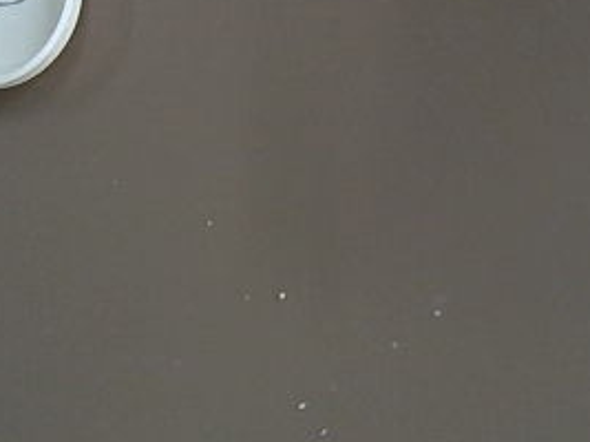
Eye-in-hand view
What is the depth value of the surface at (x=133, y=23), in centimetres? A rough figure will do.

Depth: 38 cm.

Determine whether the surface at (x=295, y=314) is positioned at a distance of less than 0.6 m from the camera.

yes

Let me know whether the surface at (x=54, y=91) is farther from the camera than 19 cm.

yes

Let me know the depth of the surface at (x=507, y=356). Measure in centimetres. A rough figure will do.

Roughly 31 cm from the viewpoint.

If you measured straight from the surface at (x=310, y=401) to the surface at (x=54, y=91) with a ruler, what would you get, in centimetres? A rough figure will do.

~16 cm

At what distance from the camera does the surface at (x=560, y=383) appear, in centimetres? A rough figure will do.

30 cm.

